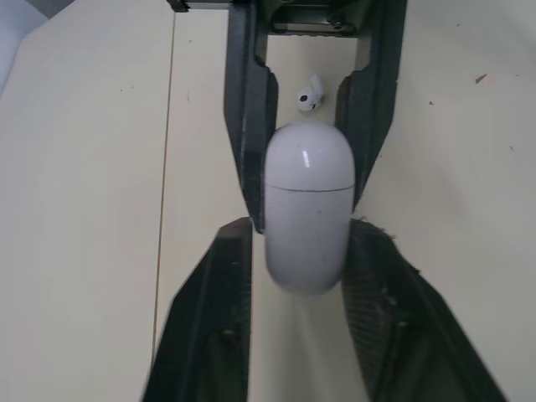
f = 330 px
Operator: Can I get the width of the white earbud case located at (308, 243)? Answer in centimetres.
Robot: 2.1
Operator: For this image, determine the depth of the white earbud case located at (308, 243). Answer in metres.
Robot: 0.077
